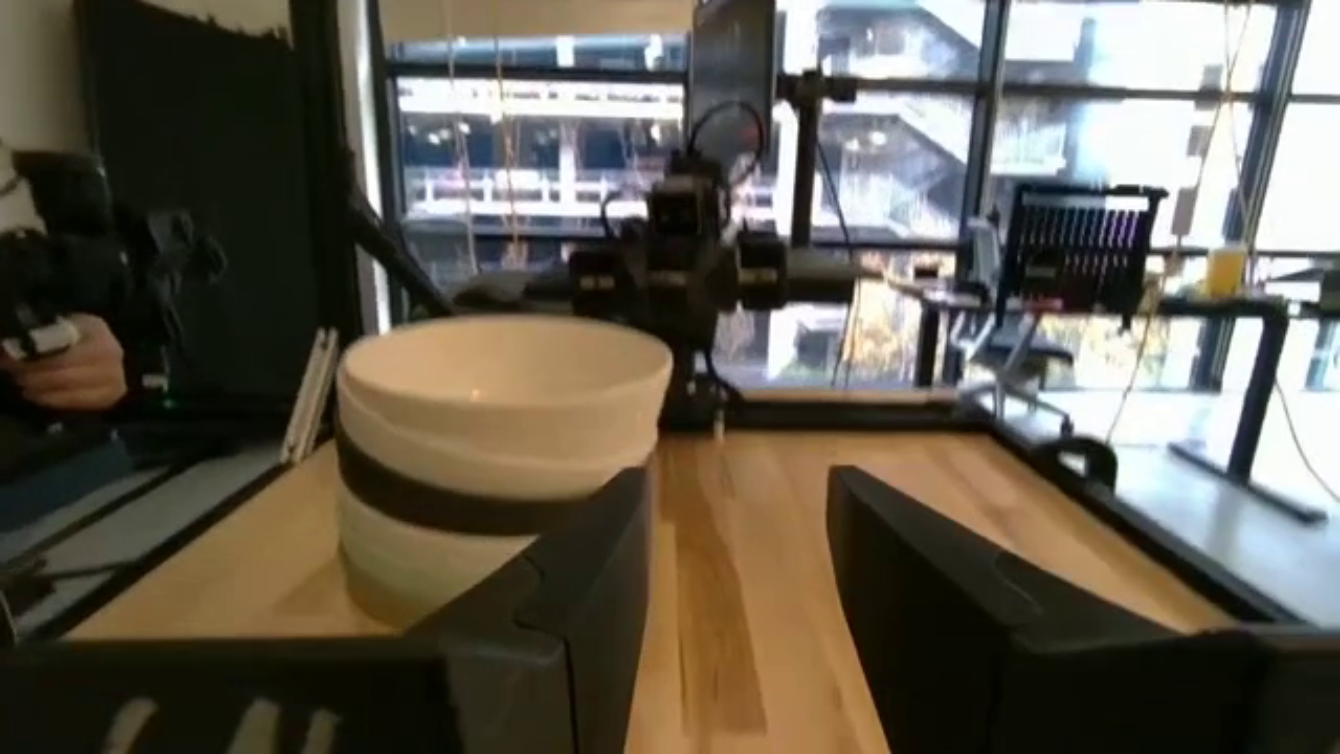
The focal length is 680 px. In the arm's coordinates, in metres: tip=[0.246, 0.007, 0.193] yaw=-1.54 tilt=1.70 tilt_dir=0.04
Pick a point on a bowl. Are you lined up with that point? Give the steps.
Bowl: at (434, 459)
Spot straight below the gripper: below the image
Offset right in the image ≈ -0.105 m
Offset up in the image ≈ 0.147 m
Image right, in the arm's axes = (cos(yaw), sin(yaw)) = (cos(-1.54), sin(-1.54)) = (0.031, -1.000)
Image up, in the arm's axes = (-sin(yaw), cos(yaw)) = (1.000, 0.031)
Move = offset right × image right + offset up × image up = -0.105 × (0.031, -1.000) + 0.147 × (1.000, 0.031) = (0.144, 0.110) m
Target = tip + move = (0.246, 0.007) + (0.144, 0.110) = (0.390, 0.117) m
Distance to move = √(0.144² + 0.110²) = 0.181 m
Lined up (within 0.02 m)? 0.181 ≥ 0.02, so no
